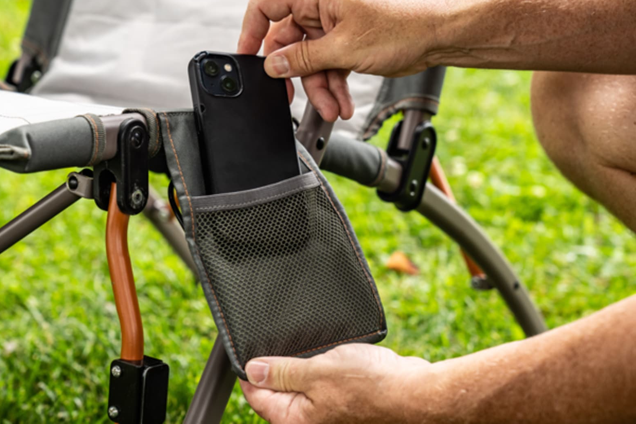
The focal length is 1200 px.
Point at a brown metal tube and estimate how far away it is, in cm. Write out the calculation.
Location: (124, 281)
Edges: (112, 184), (134, 361)
Span in pixels = √((134 - 112)² + (361 - 184)²) = 178 px
Physical span ≈ 12.8 cm
Distance = focal length · physical span / span in pixels = 1200 · 12.8 / 178 = 86.3 cm
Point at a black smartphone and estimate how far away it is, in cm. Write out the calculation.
Location: (241, 122)
Edges: (219, 53), (260, 185)
Span in pixels = √((260 - 219)² + (185 - 53)²) = 138 px
Physical span ≈ 10.4 cm
Distance = focal length · physical span / span in pixels = 1200 · 10.4 / 138 = 90.4 cm
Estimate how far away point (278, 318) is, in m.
0.865
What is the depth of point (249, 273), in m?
0.864
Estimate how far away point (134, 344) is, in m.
0.858
